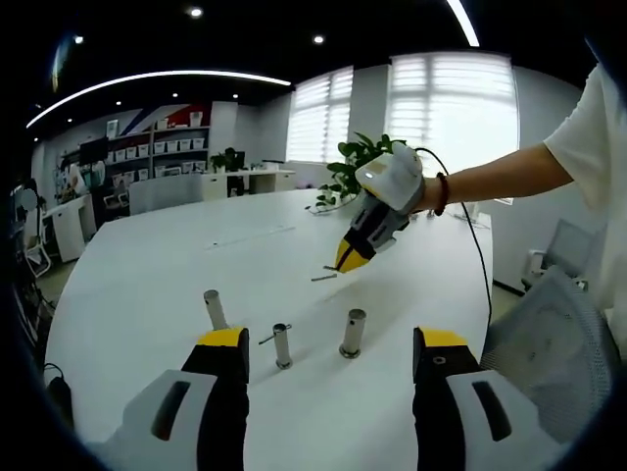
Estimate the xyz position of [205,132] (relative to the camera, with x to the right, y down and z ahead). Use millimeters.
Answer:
(-3131, -2699, 4102)

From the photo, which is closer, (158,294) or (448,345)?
(448,345)

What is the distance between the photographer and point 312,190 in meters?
1.39

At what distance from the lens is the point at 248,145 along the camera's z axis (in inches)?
198.01

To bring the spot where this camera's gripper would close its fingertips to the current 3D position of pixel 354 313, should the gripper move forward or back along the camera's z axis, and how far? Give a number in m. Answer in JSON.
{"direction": "forward", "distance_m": 0.093}

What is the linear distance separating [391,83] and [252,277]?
311.9cm

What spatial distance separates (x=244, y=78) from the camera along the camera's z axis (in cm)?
363.7

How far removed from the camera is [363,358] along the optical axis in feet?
0.72

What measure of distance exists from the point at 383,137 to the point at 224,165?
308.0cm

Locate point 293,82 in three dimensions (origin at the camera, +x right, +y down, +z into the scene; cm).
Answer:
(-77.6, -349.1, 364.0)

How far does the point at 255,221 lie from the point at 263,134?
5.26 meters

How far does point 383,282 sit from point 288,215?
49.8 cm

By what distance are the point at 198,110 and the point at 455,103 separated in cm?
562.3

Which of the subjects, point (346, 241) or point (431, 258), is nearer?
point (346, 241)

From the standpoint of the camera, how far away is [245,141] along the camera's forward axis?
4928 millimetres

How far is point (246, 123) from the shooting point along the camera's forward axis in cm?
478.4

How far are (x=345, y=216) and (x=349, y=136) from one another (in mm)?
2589

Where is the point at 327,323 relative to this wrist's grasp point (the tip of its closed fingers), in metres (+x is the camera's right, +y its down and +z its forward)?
(-0.004, 0.060, 0.159)

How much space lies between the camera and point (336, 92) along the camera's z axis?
301.4cm

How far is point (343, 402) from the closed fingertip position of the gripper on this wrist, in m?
0.12

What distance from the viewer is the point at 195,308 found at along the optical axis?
0.26 meters

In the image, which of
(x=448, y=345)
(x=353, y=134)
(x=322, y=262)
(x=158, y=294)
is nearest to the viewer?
(x=448, y=345)

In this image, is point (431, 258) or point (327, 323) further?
point (431, 258)

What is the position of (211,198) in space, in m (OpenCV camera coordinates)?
(-1.682, -0.579, 2.606)

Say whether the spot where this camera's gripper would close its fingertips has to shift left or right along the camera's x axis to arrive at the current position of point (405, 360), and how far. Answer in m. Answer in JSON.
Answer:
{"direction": "right", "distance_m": 0.092}

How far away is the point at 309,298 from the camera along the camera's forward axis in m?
0.33

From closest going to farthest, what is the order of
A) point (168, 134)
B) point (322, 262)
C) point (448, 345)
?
point (448, 345), point (322, 262), point (168, 134)
